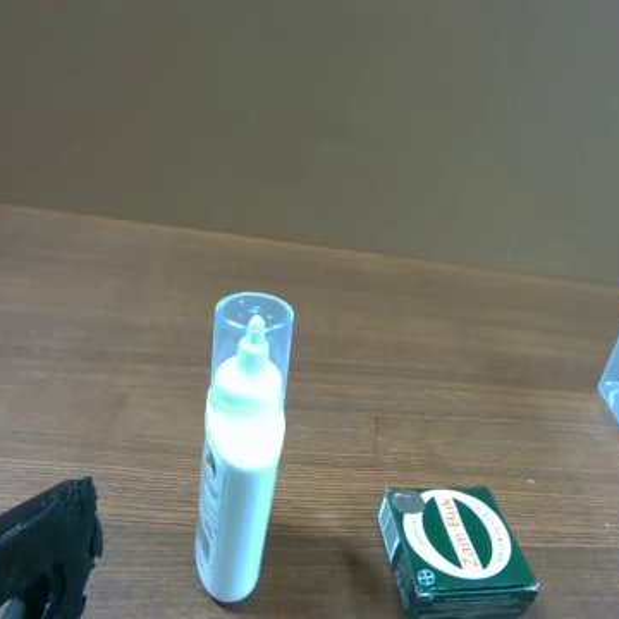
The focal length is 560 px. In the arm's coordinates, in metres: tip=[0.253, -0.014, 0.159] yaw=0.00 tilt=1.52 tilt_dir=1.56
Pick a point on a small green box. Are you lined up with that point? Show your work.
Small green box: at (463, 575)
Where the gripper would land if lowered vertically: below the image
Error right in the image ≈ 0.074 m
Error up in the image ≈ 0.101 m
Image right, in the arm's axes = (cos(yaw), sin(yaw)) = (cos(0.00), sin(0.00)) = (1.000, 0.000)
Image up, in the arm's axes = (-sin(yaw), cos(yaw)) = (0.000, 1.000)
Move = error right * image right + error up * image up = 0.074 * (1.000, 0.000) + 0.101 * (0.000, 1.000) = (0.074, 0.101) m
New position = tip + move = (0.253, -0.014) + (0.074, 0.101) = (0.327, 0.087) m
Distance to move = sqrt(0.074^2 + 0.101^2) = 0.125 m
Lined up (within 0.02 m)? 0.125 >= 0.02, so no
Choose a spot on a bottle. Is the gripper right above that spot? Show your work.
Bottle: at (253, 329)
Where the gripper would land if lowered vertically: below the image
Error right in the image ≈ -0.035 m
Error up in the image ≈ 0.100 m
Image right, in the arm's axes = (cos(yaw), sin(yaw)) = (cos(0.00), sin(0.00)) = (1.000, 0.000)
Image up, in the arm's axes = (-sin(yaw), cos(yaw)) = (0.000, 1.000)
Move = error right * image right + error up * image up = -0.035 * (1.000, 0.000) + 0.100 * (0.000, 1.000) = (-0.035, 0.100) m
New position = tip + move = (0.253, -0.014) + (-0.035, 0.100) = (0.218, 0.086) m
Distance to move = sqrt((-0.035)^2 + 0.100^2) = 0.106 m
Lined up (within 0.02 m)? 0.106 >= 0.02, so no
